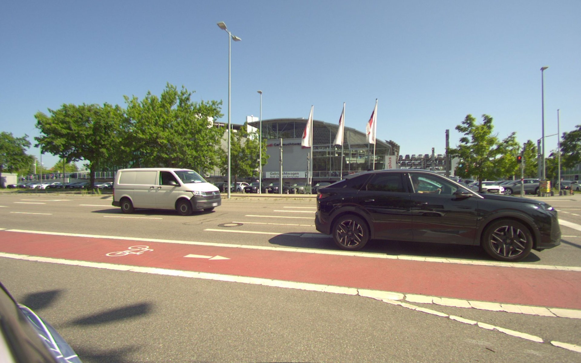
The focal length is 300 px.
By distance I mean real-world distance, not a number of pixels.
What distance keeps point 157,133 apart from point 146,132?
1064 mm

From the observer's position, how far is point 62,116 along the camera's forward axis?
37.5m

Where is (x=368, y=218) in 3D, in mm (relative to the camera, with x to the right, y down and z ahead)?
(1688, 765, 6174)

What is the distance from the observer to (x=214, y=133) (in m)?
37.9

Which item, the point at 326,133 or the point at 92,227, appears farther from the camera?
the point at 326,133

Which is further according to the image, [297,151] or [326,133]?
[326,133]

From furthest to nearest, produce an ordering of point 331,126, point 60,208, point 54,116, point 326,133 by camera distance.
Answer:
point 326,133, point 331,126, point 54,116, point 60,208

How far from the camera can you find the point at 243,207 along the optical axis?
15965 millimetres

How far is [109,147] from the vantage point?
132 feet

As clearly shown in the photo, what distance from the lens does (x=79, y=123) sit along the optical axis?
3964 centimetres

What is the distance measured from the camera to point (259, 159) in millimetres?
32436

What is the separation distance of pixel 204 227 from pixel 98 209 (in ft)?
32.2

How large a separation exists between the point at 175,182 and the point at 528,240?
1127cm

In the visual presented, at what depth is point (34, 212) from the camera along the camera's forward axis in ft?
48.5

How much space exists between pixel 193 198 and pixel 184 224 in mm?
2229

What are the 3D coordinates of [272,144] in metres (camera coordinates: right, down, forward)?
(-2.33, -5.98, 51.58)

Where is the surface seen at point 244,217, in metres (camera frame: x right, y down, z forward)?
(-1.62, 1.41, 11.96)

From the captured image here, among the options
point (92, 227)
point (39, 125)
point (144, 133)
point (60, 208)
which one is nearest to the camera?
point (92, 227)

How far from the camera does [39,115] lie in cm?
3515

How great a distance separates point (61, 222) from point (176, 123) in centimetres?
2549

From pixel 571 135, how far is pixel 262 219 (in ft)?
132

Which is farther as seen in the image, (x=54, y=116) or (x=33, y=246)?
(x=54, y=116)

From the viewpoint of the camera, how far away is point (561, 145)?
35.6 meters
